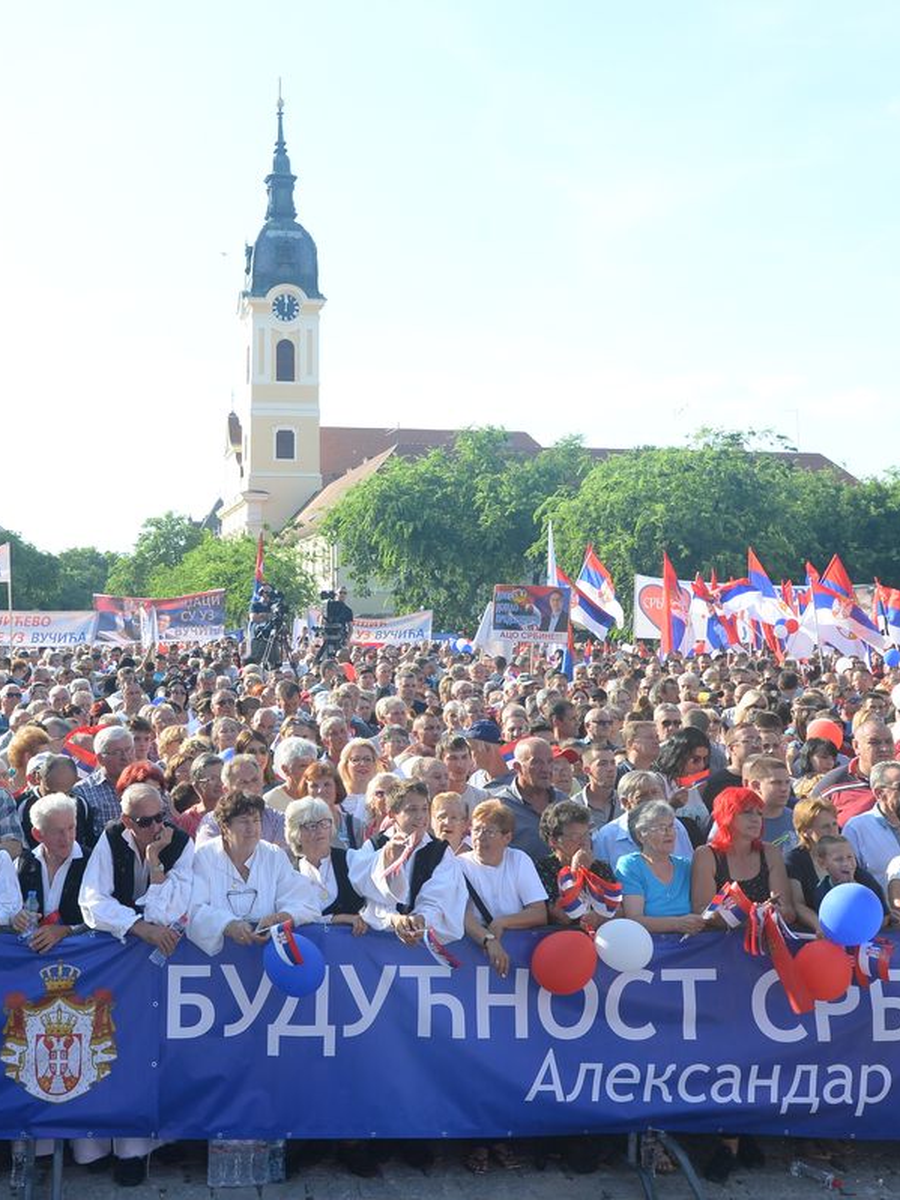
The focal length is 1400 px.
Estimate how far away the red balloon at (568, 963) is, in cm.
579.3
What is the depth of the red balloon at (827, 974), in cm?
579.7
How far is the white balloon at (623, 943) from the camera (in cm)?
575.4
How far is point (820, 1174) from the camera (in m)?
5.949
